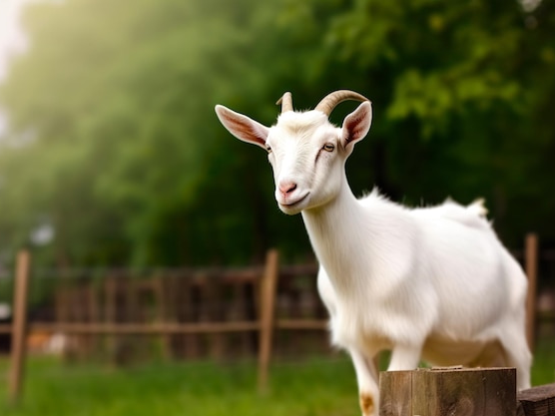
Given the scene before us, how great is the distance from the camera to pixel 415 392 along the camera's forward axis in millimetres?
2407

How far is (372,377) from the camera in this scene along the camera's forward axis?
13.5 feet

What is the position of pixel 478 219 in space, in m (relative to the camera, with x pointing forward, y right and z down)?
(4.98, 1.00, 0.06)

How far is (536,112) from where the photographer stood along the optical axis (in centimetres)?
1725

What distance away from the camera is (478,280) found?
4.46 meters

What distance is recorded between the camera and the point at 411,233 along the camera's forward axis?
169 inches

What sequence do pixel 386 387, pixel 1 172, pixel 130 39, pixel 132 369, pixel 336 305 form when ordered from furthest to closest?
pixel 1 172 → pixel 130 39 → pixel 132 369 → pixel 336 305 → pixel 386 387

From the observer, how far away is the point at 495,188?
20.0 m

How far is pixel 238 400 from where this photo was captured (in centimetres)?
1121

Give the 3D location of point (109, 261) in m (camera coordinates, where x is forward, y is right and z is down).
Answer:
(26.08, -4.36, 1.40)

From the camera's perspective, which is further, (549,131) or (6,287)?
(6,287)

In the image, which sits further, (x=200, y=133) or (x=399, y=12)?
(x=200, y=133)

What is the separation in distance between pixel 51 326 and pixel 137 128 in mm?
4888

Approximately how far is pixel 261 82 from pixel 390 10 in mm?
2969

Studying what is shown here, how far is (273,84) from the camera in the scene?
1552 cm

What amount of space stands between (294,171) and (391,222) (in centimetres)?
88

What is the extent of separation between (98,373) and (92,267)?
11.7 metres

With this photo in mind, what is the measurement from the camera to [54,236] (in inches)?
944

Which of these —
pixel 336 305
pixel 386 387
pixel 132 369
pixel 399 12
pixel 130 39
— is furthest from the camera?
pixel 130 39

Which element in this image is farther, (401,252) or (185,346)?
(185,346)

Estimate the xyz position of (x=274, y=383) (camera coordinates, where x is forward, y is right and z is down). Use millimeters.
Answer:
(12508, -43, 2185)

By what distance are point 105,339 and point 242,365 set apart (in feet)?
15.3

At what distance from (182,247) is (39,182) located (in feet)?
12.9
